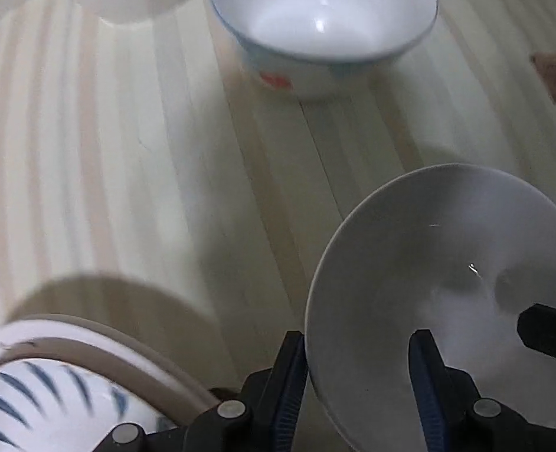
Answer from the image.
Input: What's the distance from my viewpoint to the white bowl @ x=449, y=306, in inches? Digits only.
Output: 5.3
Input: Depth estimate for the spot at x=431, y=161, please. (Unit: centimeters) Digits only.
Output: 19.9
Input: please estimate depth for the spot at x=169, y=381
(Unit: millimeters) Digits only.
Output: 137
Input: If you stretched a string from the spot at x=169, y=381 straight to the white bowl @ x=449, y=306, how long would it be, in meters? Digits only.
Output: 0.122
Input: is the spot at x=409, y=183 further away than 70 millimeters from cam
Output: Yes.
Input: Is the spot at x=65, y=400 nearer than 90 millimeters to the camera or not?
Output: No.
